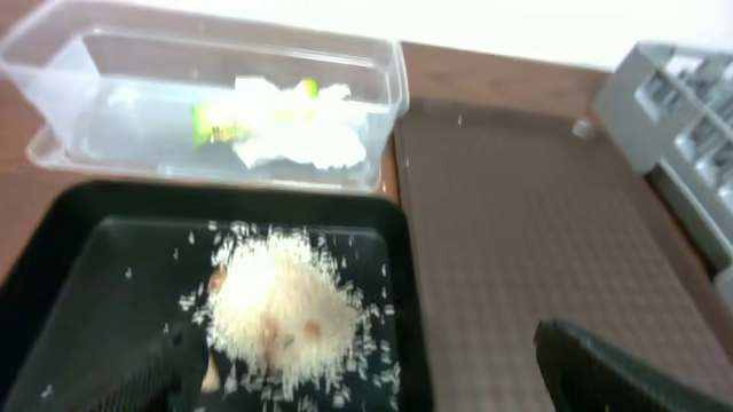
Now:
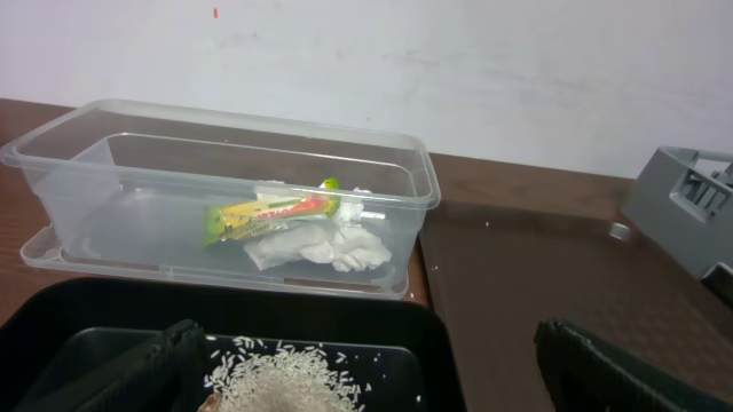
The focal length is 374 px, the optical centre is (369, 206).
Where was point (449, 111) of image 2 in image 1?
out of view
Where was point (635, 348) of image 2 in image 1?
[567, 231]
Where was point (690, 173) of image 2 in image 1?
[656, 73]
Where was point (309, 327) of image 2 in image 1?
[295, 217]
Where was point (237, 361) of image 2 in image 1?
[236, 245]
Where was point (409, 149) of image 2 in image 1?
[385, 48]
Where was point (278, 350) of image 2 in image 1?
[270, 236]
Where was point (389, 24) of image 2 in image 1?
out of view
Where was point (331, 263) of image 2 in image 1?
[312, 163]
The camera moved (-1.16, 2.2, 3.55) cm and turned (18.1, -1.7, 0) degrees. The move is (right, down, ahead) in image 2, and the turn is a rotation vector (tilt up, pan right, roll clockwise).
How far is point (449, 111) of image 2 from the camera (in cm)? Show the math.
Match in image 1: out of view, so can't triangulate
Depth ~ 58.5 cm
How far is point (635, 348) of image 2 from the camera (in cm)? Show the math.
Match in image 1: (567, 231)
Lens distortion: small
Corrected for the turn = (567, 231) rotated by (-18.1, 1.7, 0) degrees = (597, 358)
Parallax in x = 597 - 635 = -38 px
Pixels from centre = 597 - 369 = 228 px
Depth = (focal length * move right - pixels from centre * move ahead) / parallax = (374 * (-1.16) - 228 * 3.55) / (-38) = (-433.84 - 809.4) / (-38) = -1243.24 / (-38) = 32.7 cm
